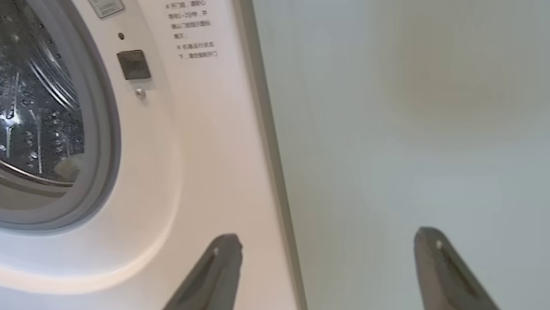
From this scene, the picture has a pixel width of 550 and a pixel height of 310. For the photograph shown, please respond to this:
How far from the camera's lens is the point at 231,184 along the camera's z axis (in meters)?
0.363

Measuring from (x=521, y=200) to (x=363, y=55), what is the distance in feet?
0.542

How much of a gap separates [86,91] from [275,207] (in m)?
0.183

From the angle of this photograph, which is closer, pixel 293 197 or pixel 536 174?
pixel 536 174

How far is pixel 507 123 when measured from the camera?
0.278 m

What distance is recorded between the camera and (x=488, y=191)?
1.005ft

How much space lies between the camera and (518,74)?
0.262 metres

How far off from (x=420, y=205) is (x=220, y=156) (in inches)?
6.51

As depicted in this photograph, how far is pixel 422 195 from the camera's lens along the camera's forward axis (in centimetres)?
32.3

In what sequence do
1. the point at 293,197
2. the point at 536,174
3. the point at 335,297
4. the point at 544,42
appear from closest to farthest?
the point at 544,42 → the point at 536,174 → the point at 293,197 → the point at 335,297

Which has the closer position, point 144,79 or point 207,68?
point 207,68

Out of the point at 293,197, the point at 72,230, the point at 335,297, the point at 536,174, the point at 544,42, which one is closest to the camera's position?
the point at 544,42

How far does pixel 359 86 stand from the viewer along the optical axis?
0.294 m

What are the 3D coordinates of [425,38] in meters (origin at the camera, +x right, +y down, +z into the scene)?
(0.096, -0.074, 0.267)

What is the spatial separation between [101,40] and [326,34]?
0.179m

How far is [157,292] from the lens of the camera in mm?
462

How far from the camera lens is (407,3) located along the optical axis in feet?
0.855

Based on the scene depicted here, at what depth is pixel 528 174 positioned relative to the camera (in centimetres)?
29.2

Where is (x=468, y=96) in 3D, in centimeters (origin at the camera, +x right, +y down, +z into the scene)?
(13.1, -4.0, 27.8)

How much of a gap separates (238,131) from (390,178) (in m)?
0.123

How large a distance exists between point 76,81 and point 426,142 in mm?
284

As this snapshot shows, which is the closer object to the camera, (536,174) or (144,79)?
(536,174)

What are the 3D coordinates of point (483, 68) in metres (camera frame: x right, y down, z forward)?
(0.135, -0.057, 0.266)
